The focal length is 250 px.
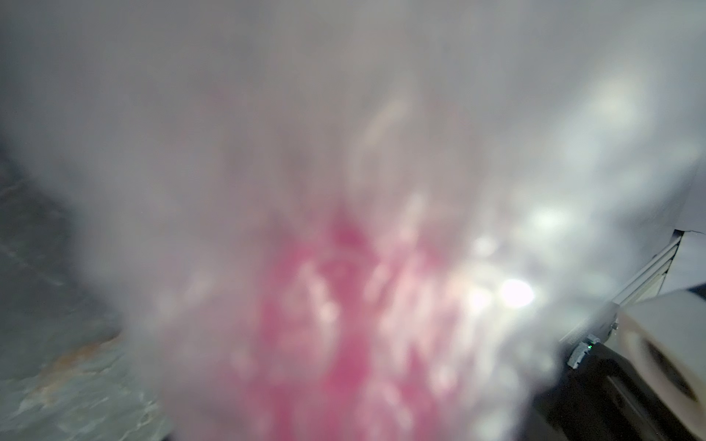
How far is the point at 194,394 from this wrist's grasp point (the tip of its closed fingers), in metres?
0.079

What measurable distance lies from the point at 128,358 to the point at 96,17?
0.353 feet

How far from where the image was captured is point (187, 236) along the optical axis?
3.63 inches

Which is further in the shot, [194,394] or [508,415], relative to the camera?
[508,415]

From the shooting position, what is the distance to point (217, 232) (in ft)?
0.315

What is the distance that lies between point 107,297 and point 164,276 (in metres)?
0.018

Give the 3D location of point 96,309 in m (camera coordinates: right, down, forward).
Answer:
(-0.090, 0.030, 0.086)

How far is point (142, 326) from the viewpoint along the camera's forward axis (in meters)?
0.094

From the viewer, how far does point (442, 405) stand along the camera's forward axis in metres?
0.207

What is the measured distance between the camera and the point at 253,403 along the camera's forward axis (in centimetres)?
6.7

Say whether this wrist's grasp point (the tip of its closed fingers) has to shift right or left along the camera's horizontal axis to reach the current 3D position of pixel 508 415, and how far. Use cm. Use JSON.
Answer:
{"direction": "right", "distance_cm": 17.7}

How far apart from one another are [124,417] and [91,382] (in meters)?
0.022

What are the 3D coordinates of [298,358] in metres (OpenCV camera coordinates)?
(-0.030, 0.071, 0.132)

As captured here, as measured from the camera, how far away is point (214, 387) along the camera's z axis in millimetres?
116

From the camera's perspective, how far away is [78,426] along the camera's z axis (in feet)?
0.311

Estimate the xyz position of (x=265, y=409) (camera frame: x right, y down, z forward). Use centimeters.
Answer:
(-3.0, 6.0, 8.2)

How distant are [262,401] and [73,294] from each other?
7.2 cm

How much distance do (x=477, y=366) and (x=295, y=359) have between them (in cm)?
17.8

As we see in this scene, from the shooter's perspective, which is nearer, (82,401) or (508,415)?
(82,401)

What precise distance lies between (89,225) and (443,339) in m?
0.204

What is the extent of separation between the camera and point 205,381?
0.113 metres

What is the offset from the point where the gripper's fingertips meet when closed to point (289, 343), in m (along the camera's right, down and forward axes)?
(-0.034, 0.010, 0.031)

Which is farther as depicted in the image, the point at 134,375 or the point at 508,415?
the point at 508,415

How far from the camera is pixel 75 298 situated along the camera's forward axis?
0.083 m
